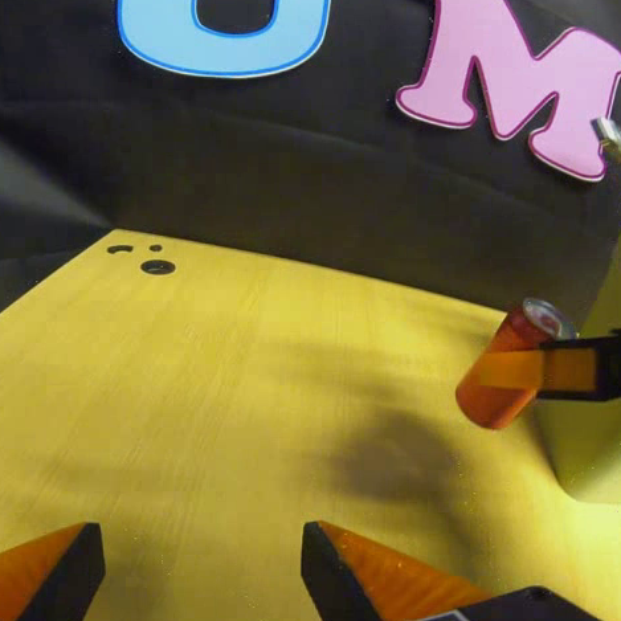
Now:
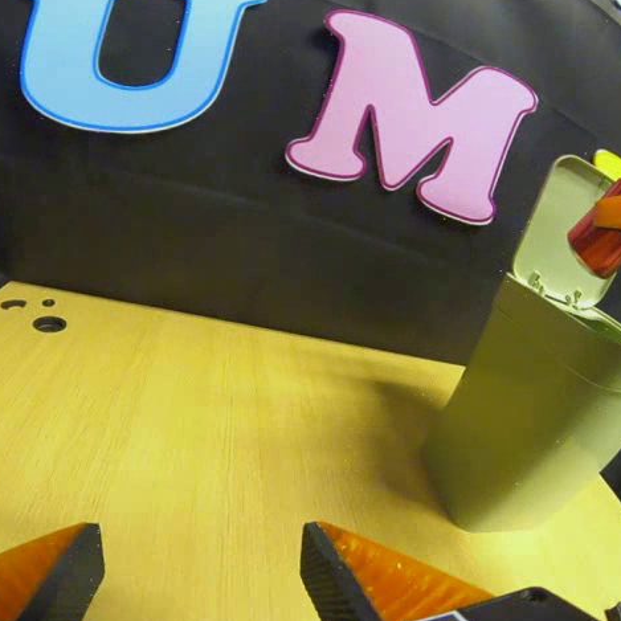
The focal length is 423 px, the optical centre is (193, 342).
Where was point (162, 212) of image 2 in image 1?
[274, 158]
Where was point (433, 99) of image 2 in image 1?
[534, 55]
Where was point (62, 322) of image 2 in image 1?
[170, 265]
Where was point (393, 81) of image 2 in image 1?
[493, 35]
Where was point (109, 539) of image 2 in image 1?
[210, 482]
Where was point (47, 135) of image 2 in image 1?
[152, 84]
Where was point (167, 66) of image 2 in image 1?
[268, 15]
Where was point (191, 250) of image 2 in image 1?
[304, 198]
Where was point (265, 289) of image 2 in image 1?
[380, 240]
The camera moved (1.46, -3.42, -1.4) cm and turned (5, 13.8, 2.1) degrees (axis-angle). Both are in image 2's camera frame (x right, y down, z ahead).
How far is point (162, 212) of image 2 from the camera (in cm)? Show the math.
Same point in image 1: (274, 158)
Lens distortion: too large to triangulate
Estimated depth ≈ 60.2 cm
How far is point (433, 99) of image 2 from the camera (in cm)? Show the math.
Same point in image 1: (534, 55)
Lens distortion: too large to triangulate
Estimated depth ≈ 43.3 cm
